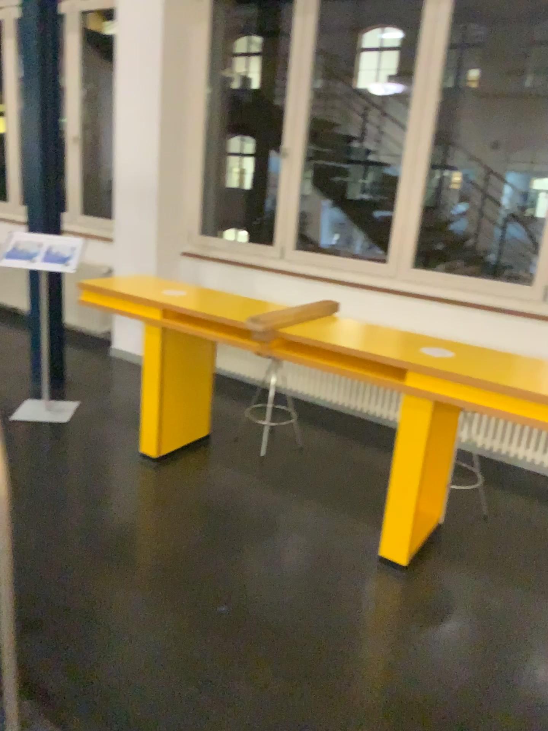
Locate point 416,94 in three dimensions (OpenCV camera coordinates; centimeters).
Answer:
(86, -158, 359)

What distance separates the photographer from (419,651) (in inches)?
80.3

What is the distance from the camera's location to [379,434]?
3.82m

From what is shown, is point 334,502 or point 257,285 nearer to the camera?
point 334,502

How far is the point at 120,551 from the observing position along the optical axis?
2.42 m

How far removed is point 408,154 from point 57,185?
2.23 metres

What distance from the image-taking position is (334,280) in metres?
4.08

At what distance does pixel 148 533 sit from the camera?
101 inches

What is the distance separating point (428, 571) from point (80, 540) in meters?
1.45

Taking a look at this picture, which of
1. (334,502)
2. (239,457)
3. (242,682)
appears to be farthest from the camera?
(239,457)

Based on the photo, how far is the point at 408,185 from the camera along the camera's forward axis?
3701 mm

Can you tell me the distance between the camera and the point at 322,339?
2576 millimetres

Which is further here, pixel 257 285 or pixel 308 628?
pixel 257 285

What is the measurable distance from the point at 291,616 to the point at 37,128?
320cm

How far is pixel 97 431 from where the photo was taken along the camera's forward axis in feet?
11.5

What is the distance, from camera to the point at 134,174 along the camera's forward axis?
4.46 meters

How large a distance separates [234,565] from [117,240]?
3.05 meters

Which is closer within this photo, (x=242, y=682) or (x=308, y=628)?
(x=242, y=682)

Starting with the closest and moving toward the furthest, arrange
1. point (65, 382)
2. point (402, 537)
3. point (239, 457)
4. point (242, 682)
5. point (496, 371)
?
point (242, 682) → point (496, 371) → point (402, 537) → point (239, 457) → point (65, 382)

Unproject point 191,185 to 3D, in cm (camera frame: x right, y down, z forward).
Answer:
(-63, -132, 458)

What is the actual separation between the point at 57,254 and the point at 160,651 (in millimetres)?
2227

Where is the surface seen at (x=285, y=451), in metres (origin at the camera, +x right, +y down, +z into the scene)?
(0.07, 0.55, 3.48)

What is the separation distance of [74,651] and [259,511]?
1.09 m
